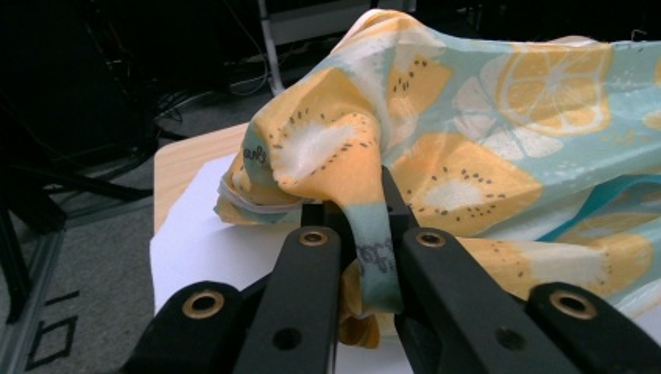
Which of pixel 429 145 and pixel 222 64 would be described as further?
pixel 222 64

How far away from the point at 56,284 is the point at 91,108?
640mm

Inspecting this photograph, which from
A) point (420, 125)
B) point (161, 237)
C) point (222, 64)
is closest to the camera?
point (420, 125)

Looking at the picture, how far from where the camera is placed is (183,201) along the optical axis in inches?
15.23

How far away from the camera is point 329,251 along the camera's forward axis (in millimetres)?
72

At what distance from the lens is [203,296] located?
0.198 ft

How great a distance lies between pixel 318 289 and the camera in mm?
61

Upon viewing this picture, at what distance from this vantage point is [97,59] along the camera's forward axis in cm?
119.3

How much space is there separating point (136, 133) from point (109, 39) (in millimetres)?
519

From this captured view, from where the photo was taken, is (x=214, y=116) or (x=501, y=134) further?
(x=214, y=116)

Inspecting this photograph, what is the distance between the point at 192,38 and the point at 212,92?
27.0 cm

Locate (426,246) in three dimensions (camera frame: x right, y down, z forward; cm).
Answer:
(2.1, 1.3, 7.3)

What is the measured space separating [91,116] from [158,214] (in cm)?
117.0

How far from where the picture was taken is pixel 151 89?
1.78 m

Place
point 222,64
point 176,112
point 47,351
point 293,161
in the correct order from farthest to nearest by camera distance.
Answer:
point 176,112 > point 222,64 > point 47,351 > point 293,161

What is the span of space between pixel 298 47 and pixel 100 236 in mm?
1496

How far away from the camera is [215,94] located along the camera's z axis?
1.86 metres

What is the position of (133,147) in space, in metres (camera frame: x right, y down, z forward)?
(-0.850, -0.173, 1.452)

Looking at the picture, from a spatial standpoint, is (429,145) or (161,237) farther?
(161,237)

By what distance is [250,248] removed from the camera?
334mm

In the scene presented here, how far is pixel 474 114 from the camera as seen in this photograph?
17.3 cm

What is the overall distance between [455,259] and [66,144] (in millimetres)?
1596

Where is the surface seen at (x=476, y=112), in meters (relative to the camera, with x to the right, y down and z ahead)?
(0.075, -0.038, 0.173)
